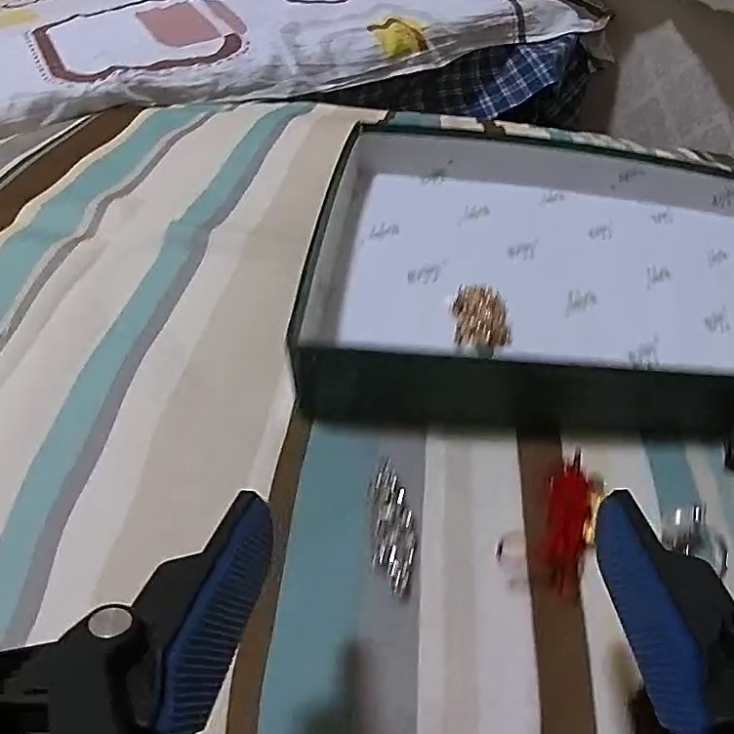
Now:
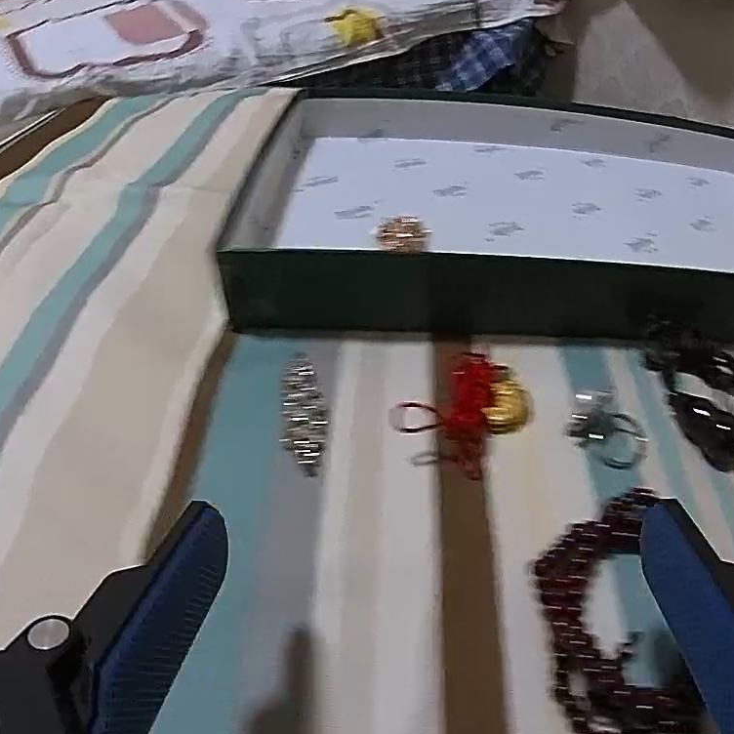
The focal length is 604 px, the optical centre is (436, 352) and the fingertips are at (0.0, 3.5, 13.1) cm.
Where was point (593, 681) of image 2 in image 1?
out of view
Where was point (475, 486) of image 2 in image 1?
[574, 614]
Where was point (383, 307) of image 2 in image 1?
[467, 403]
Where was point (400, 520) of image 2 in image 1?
[496, 653]
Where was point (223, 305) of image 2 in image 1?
[293, 386]
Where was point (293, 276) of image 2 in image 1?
[373, 368]
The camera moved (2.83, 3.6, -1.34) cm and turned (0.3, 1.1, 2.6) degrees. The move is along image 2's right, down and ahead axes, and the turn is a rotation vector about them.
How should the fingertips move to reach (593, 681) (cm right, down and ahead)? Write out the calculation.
In image 1: out of view, so can't triangulate
Estimated depth: about 12.6 cm
Right of the camera: about 3.8 cm
Down from the camera: about 7.9 cm
From the fingertips = (right, down, depth) - fingertips = (3.8, 7.9, 12.6) - (0.0, 3.5, 13.1) = (3.8, 4.4, -0.5) cm
Would the fingertips close on that exact spot? no
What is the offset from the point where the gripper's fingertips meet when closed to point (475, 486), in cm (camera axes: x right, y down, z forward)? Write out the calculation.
In image 1: (574, 614)
Lens distortion: too large to triangulate
Estimated depth: about 17.9 cm
Right of the camera = (x - centre x) * depth / focal length = (475 - 436) * 17.9 / 604 = 1.2 cm
Down from the camera = (y - centre y) * depth / focal length = (486 - 352) * 17.9 / 604 = 4.0 cm
From the fingertips = (right, down, depth) - fingertips = (1.2, 4.0, 17.9) - (0.0, 3.5, 13.1) = (1.2, 0.5, 4.8) cm
Would the fingertips close on that exact spot? no
